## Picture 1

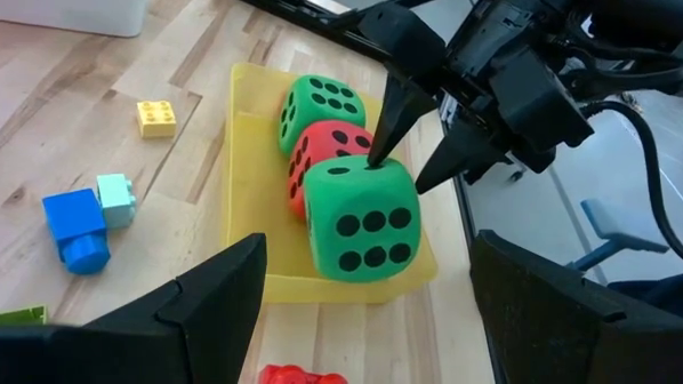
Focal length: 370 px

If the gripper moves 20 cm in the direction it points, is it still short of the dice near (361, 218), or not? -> no
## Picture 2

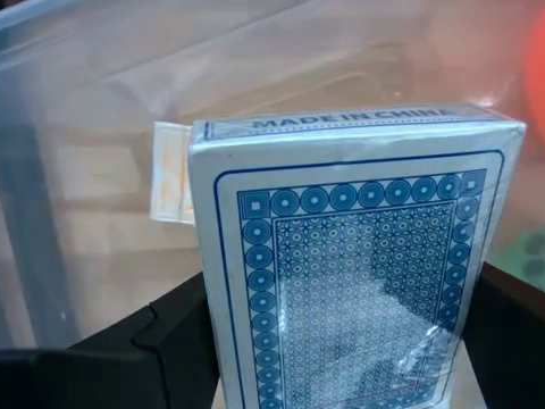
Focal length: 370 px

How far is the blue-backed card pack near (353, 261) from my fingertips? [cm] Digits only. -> 3.5
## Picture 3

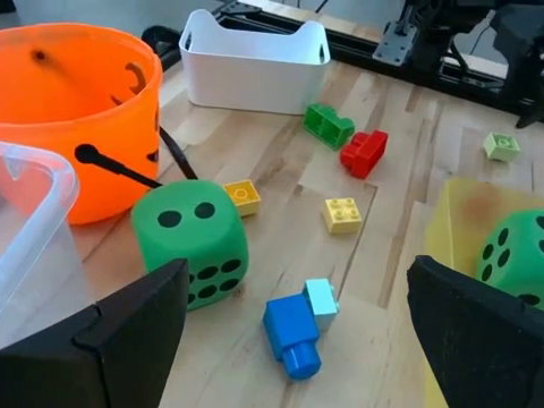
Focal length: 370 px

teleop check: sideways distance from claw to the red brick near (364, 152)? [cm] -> 10.8 to the right
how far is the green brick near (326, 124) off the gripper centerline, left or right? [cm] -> 7.1 to the right
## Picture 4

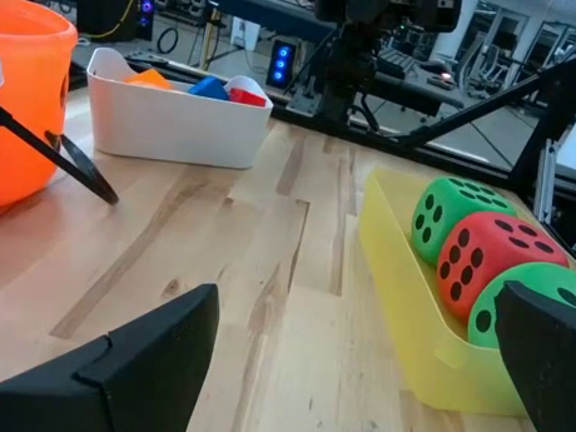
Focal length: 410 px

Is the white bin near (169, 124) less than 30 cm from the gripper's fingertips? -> no
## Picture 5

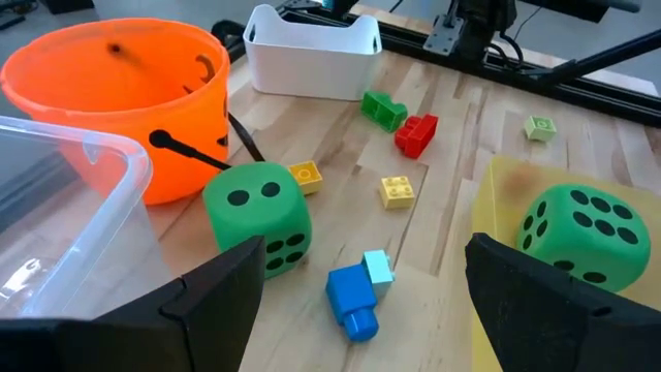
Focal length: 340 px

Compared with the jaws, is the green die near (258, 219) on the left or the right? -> left
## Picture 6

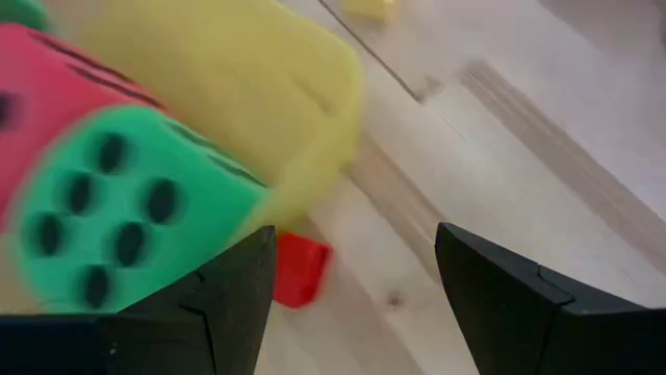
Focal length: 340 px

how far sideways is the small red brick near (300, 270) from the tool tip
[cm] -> 2.5 to the left
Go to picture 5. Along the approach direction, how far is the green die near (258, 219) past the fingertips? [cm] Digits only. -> 14.2
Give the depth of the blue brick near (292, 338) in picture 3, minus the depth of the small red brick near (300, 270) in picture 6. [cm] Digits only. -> 11.7
